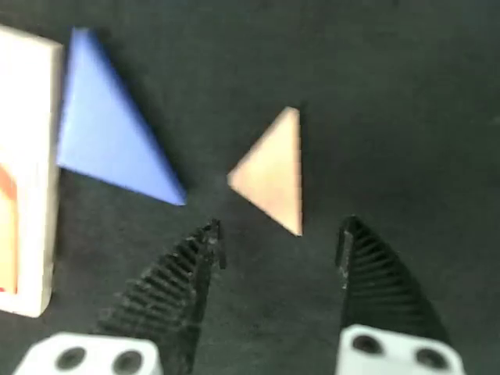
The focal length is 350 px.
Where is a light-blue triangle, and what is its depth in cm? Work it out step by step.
Pixel: (108, 144)
Opposite edges: (57, 159), (138, 111)
Apparent size = sqrt((138 - 57)**2 + (159 - 111)**2) = 94 px
Real size ~ 3.4 cm
Depth = focal length * real size / apparent size = 350 * 3.4 / 94 = 12.7 cm
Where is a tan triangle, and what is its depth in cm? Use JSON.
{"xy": [266, 176], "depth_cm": 12.8}
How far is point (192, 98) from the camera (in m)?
0.126
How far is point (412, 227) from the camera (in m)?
0.148
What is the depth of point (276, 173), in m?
0.127
